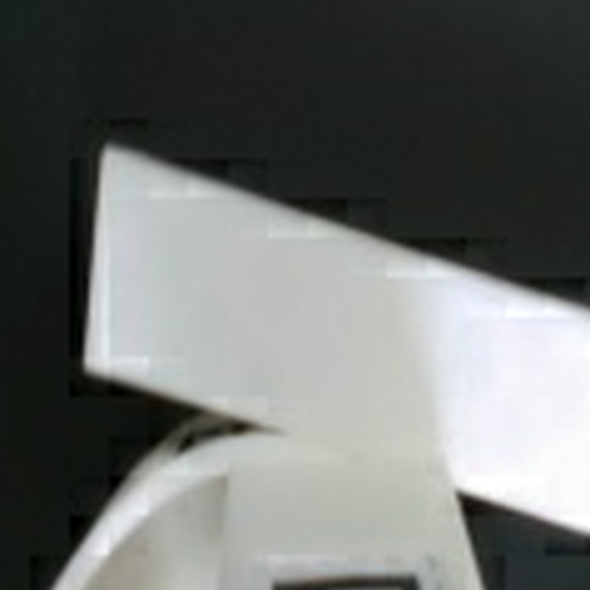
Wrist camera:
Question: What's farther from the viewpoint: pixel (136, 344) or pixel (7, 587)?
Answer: Pixel (7, 587)

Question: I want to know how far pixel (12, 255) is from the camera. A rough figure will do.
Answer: 16 centimetres

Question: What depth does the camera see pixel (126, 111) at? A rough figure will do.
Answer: 16 centimetres

